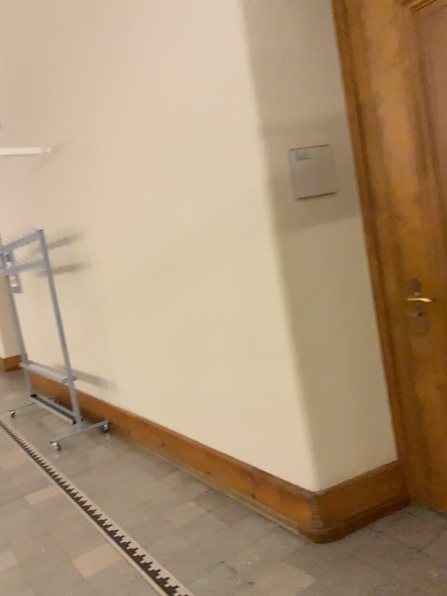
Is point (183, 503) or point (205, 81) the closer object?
point (205, 81)

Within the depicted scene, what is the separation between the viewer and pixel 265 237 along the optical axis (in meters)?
2.18

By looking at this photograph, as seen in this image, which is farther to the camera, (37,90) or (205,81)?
(37,90)

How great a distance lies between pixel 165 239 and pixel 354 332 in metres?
1.23

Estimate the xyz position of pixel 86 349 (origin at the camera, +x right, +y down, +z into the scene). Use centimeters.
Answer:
(-123, 52, 449)

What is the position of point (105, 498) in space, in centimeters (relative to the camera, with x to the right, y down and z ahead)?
(-71, 124, 298)

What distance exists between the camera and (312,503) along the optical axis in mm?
2234

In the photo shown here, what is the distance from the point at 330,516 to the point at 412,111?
1782 mm

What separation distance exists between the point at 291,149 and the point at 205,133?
1.55 feet

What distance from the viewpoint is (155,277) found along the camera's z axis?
310 cm

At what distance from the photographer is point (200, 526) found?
2504 mm

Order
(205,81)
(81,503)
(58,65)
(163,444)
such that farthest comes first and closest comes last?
(58,65)
(163,444)
(81,503)
(205,81)

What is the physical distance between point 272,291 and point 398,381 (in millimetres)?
745

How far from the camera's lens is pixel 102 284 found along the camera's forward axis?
3883mm

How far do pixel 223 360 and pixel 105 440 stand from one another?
5.91 ft

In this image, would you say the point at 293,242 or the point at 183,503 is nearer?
the point at 293,242

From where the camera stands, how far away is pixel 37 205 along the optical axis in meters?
4.70

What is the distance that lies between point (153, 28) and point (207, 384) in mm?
1947

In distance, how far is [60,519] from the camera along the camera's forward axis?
284 centimetres

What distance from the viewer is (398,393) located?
7.65 ft

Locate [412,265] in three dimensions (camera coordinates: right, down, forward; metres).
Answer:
(0.82, -0.11, 2.14)

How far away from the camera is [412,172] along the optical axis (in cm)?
205

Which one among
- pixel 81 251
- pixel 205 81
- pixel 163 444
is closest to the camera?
pixel 205 81
